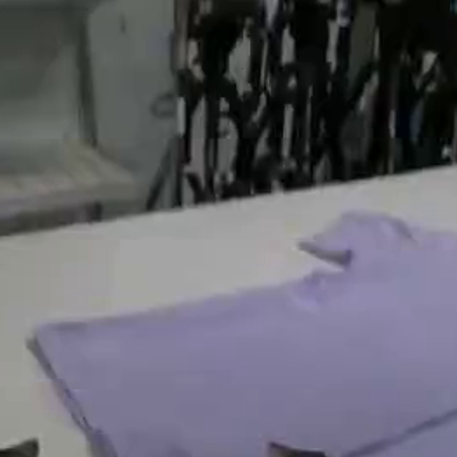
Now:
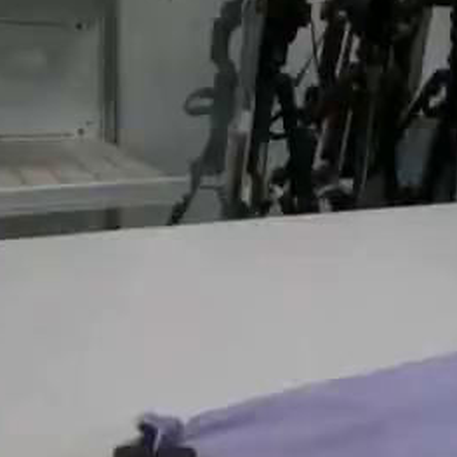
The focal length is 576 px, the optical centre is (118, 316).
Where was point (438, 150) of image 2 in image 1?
[377, 127]
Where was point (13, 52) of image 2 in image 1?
[3, 79]
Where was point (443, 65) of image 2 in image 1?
[376, 55]
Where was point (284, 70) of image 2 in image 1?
[227, 76]
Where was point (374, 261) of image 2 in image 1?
[237, 236]
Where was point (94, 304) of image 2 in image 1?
[48, 276]
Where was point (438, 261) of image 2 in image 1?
[281, 233]
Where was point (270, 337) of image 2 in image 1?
[146, 287]
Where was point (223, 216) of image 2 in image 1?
[174, 203]
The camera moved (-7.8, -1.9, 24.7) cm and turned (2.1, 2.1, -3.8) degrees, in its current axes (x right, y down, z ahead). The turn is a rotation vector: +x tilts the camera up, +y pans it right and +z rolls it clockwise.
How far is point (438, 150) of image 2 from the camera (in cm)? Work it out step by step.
Same point in image 1: (377, 127)
Lens distortion: small
Without the rotation = (377, 127) rotated by (-2.1, -2.1, 3.8) degrees = (360, 169)
Disparity in x = 360 - 438 = -78 px
Pixels from centre = 360 - 118 = 242 px
Depth = (focal length · move right - pixels from centre · move ahead) / disparity = (576 · (-7.8) - 242 · 24.7) / (-78) = (-4492.8 - 5977.4) / (-78) = -10470.2 / (-78) = 134.2 cm
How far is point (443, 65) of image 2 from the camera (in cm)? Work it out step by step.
Same point in image 1: (376, 55)
Lens distortion: too large to triangulate
Depth ≈ 135.3 cm
